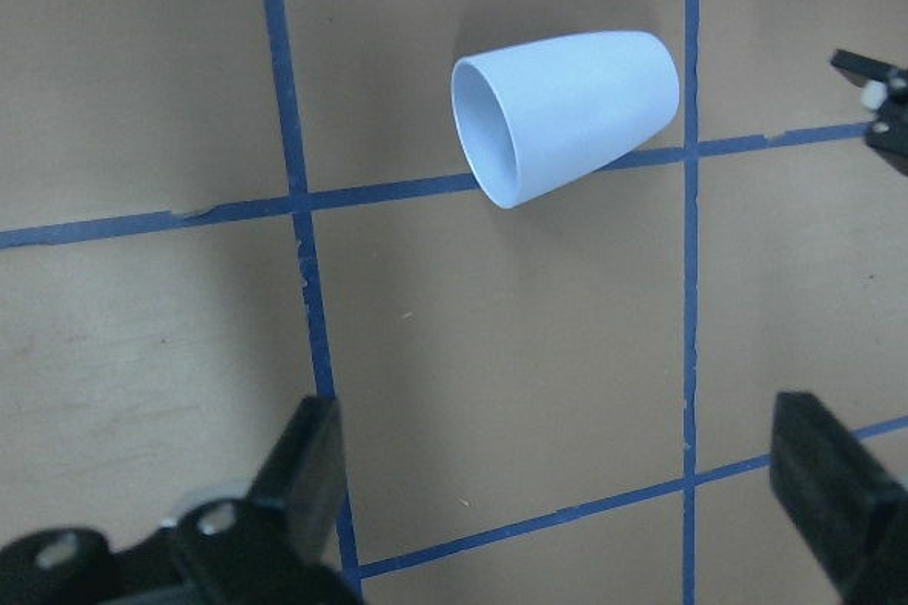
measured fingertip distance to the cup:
20.7 cm
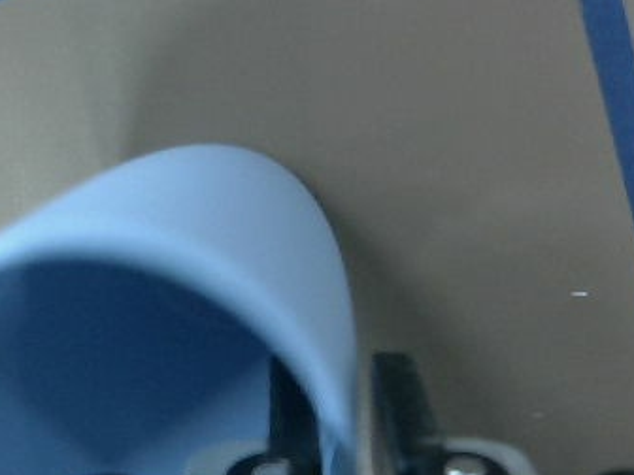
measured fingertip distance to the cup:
8.0 cm
